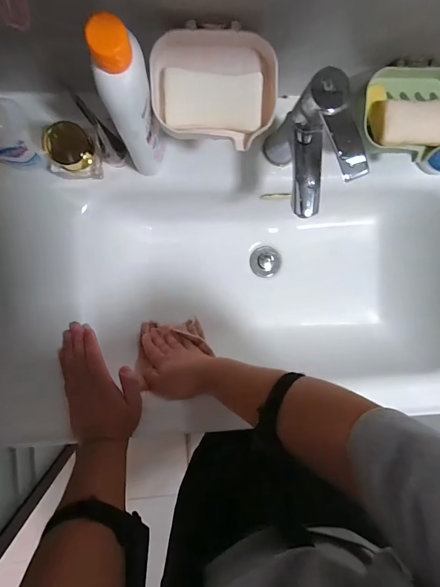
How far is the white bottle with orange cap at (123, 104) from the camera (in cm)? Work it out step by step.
Edges: (107, 12), (143, 175)
True size ≈ 17.5 cm
Size in the image = √((143 − 107)² + (175 − 12)²) = 167 px
Focal length ≈ 330 px
Distance from the camera = focal length × true size ÷ size in the image = 330 × 17.5 ÷ 167 = 34.6 cm
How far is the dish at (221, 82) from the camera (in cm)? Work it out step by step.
Edges: (150, 89), (278, 89)
True size ≈ 13.6 cm
Size in the image = 278 − 150 = 128 px
Distance from the camera = focal length × true size ÷ size in the image = 330 × 13.6 ÷ 128 = 35.1 cm
